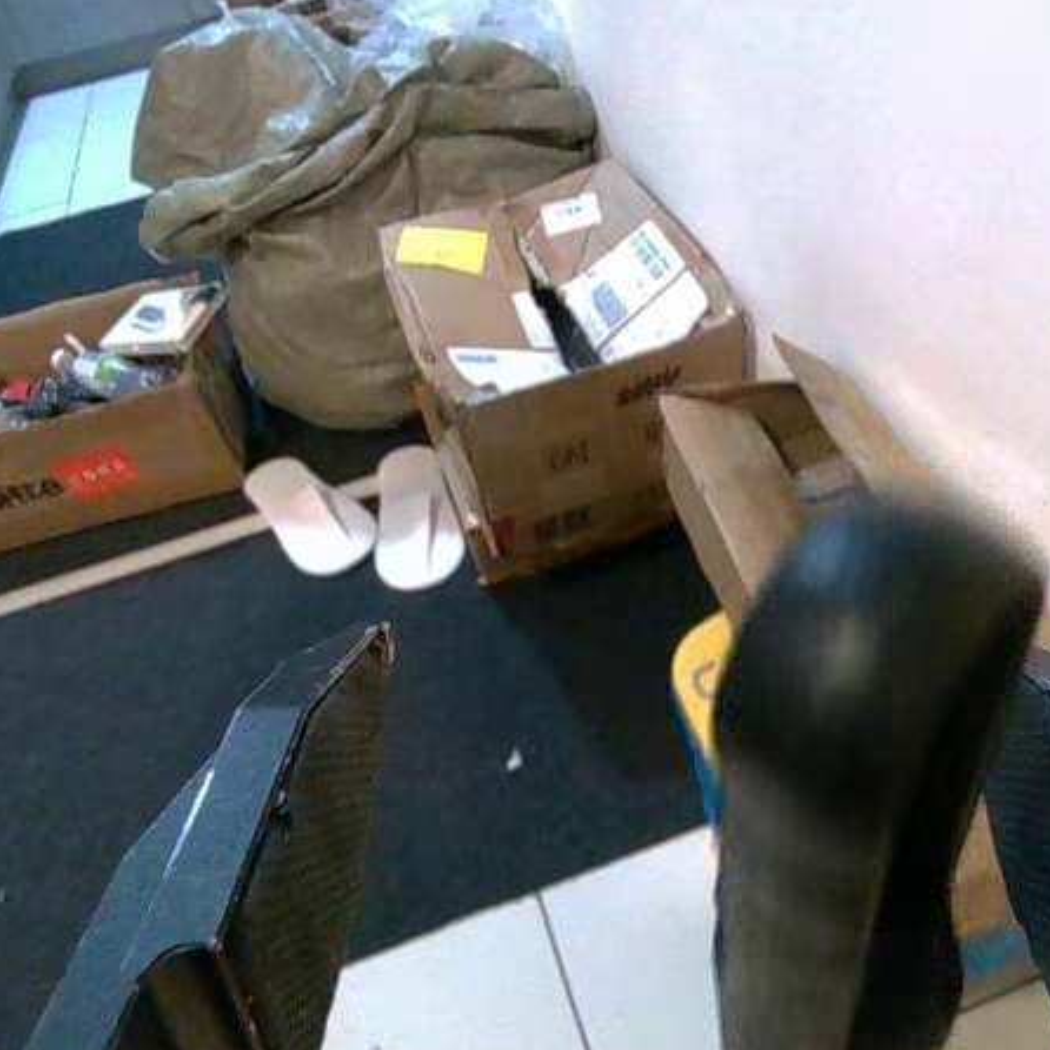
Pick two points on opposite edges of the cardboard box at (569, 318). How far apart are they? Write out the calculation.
Real span ~ 39.6 cm
Edges: (531, 191), (634, 534)
Span in the image = sqrt((634 - 531)**2 + (534 - 191)**2) = 358 px
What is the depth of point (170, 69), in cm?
107.3
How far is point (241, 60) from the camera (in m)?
1.091
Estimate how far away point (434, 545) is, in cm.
109.9
